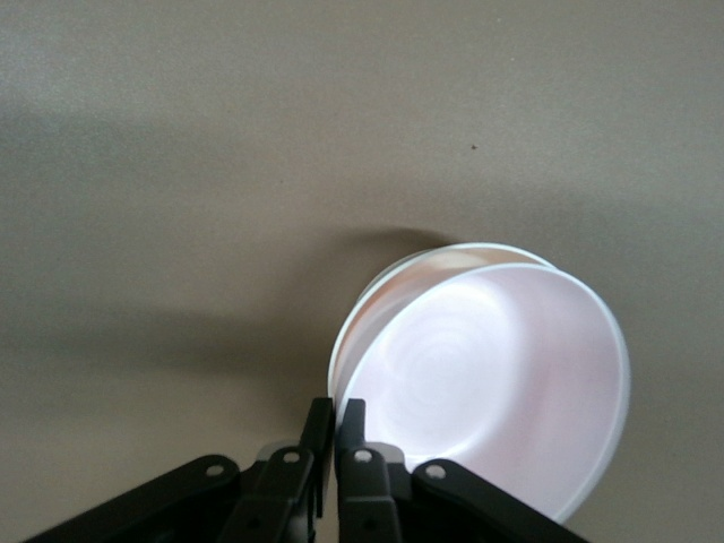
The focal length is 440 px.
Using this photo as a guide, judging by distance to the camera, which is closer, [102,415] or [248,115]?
[248,115]

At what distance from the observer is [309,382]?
0.715ft

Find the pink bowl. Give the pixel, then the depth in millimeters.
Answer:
[499, 386], 198 millimeters

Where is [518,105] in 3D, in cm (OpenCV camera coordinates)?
(7.0, -7.8, 19.9)

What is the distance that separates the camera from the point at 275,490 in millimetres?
101

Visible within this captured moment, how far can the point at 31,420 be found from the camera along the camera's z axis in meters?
0.21

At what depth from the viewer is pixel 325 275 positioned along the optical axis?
20.7 cm

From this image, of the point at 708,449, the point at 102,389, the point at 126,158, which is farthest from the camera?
the point at 708,449

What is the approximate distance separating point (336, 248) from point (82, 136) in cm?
11.7

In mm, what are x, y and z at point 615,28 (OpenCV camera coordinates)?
(113, -112, 196)

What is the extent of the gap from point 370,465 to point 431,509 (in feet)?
0.06

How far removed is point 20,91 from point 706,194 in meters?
0.32

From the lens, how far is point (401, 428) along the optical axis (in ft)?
0.65

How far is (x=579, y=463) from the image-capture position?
18.0 cm

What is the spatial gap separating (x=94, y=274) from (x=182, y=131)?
7.6 centimetres

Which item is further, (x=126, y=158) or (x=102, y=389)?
(x=102, y=389)

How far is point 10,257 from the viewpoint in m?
0.19

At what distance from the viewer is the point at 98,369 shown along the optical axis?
206 millimetres
